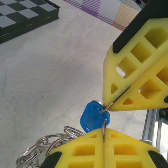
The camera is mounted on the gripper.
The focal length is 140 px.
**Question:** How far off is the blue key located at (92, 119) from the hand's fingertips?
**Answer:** 0.021 m

